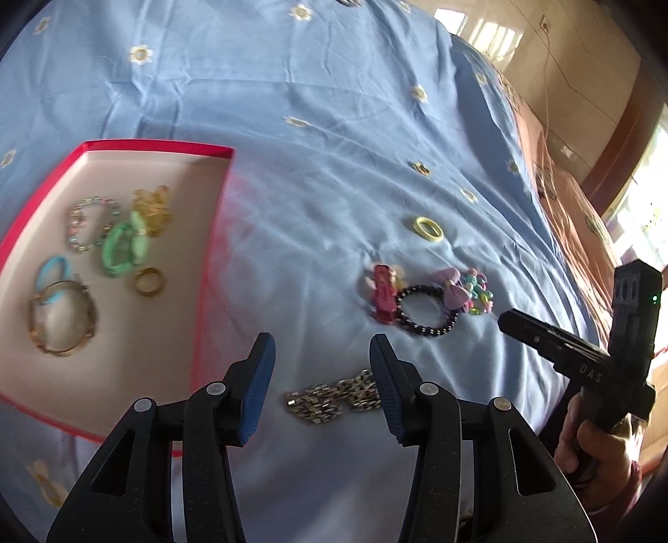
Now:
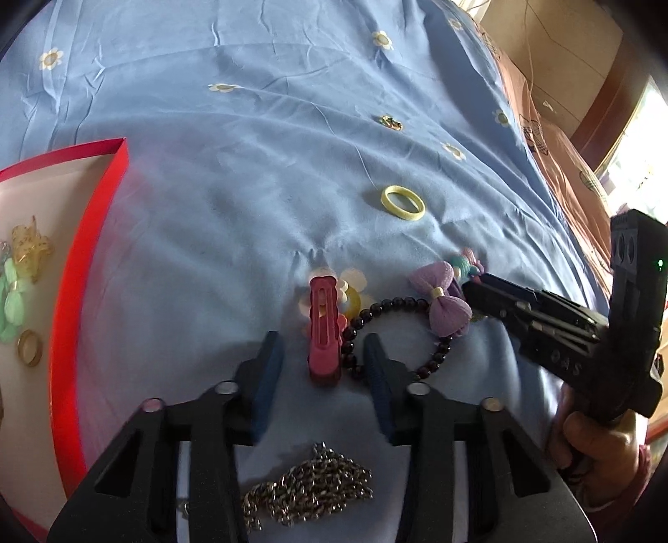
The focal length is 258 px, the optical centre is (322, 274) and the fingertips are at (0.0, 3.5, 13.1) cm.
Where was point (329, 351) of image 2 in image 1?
[389, 301]
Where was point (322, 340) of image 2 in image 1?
[385, 295]
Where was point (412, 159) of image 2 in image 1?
[436, 199]
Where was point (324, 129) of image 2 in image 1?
[375, 170]
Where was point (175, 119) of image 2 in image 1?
[268, 142]
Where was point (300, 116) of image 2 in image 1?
[358, 157]
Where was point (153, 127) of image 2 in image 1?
[252, 145]
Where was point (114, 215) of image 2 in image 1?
[228, 204]
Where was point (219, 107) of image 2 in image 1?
[297, 139]
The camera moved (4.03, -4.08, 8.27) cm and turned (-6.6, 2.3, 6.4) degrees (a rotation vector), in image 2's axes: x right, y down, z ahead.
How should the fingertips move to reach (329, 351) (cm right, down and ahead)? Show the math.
Match in image 1: (389, 301)
Lens distortion: small
Corrected for the turn = (389, 301) rotated by (6.6, -2.3, -6.4) degrees = (379, 264)
Parallax in y = 264 - 351 = -87 px
Pixels from centre = 264 - 274 = -10 px
Depth = (focal length * move down - pixels from centre * move ahead) / parallax = (258 * (-4.08) - (-10) * 8.27) / (-87) = (-1052.64 - (-82.7)) / (-87) = -969.94 / (-87) = 11.1 cm
Right of the camera = (x - centre x) * depth / focal length = (329 - 322) * 11.1 / 258 = 0.3 cm
Down from the camera = (y - centre y) * depth / focal length = (351 - 274) * 11.1 / 258 = 3.3 cm
From the fingertips = (right, down, depth) - fingertips = (0.3, 3.3, 11.1) - (0.0, 3.5, 13.1) = (0.3, -0.2, -2.0) cm
Would the fingertips close on that exact spot? yes
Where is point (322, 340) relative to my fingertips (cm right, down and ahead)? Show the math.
Match in image 1: (385, 295)
Lens distortion: small
Corrected for the turn = (385, 295) rotated by (6.6, -2.3, -6.4) degrees = (374, 259)
Parallax in y = 259 - 340 = -81 px
Pixels from centre = 259 - 274 = -15 px
Depth = (focal length * move down - pixels from centre * move ahead) / parallax = (258 * (-4.08) - (-15) * 8.27) / (-81) = (-1052.64 - (-124.05)) / (-81) = -928.59 / (-81) = 11.5 cm
Right of the camera = (x - centre x) * depth / focal length = (322 - 322) * 11.5 / 258 = 0.0 cm
Down from the camera = (y - centre y) * depth / focal length = (340 - 274) * 11.5 / 258 = 2.9 cm
From the fingertips = (right, down, depth) - fingertips = (0.0, 2.9, 11.5) - (0.0, 3.5, 13.1) = (0.0, -0.6, -1.6) cm
Would the fingertips close on that exact spot? yes
